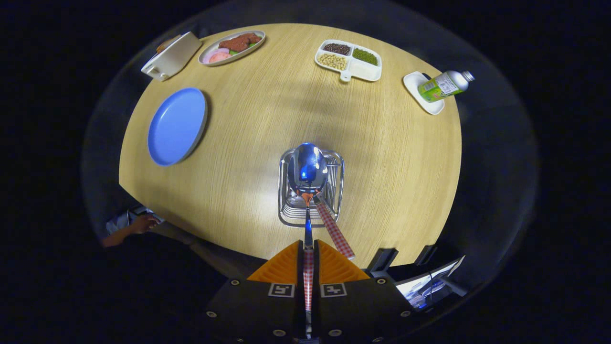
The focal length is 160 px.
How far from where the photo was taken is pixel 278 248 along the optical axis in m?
0.287

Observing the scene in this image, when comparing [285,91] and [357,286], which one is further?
[285,91]

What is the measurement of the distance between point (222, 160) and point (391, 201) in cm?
35.0

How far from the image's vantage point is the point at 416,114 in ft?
0.887

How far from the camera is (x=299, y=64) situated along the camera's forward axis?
25.7cm

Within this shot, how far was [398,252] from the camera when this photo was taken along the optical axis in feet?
0.976

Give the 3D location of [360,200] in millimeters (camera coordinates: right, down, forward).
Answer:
(97, 48, 281)

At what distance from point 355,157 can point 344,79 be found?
189 millimetres

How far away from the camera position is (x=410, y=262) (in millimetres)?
305

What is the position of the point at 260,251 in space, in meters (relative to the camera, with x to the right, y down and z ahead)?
(-0.103, 0.178, 0.285)

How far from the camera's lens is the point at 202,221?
278 millimetres

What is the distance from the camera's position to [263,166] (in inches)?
10.75

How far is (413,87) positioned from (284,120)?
0.338 metres

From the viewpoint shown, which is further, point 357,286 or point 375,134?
point 375,134

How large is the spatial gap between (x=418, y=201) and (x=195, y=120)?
0.534 meters

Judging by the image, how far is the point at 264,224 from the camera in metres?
0.282

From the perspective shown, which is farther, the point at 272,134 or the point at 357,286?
the point at 272,134
